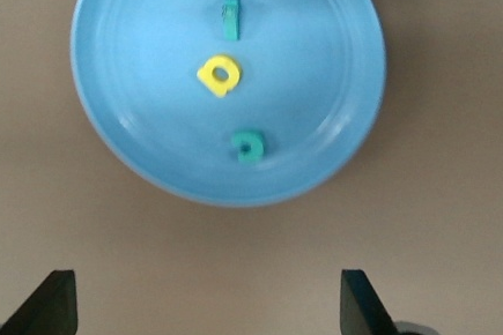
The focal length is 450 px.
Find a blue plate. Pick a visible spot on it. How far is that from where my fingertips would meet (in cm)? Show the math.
Where the fingertips would meet: at (210, 279), depth ≈ 16.4 cm
Blue plate: at (308, 52), depth ≈ 28.5 cm
Forward = object depth - fingertip depth = 28.5 - 16.4 = 12.1 cm
Right of the fingertips ≈ 5.5 cm
Down from the fingertips ≈ -9.9 cm
Distance = sqrt(forward^2 + right^2 + down^2) = sqrt(12.1^2 + 5.5^2 + (-9.9)^2) = 16.6 cm
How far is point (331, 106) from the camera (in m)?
0.294
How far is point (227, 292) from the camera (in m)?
0.388
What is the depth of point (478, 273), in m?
0.347
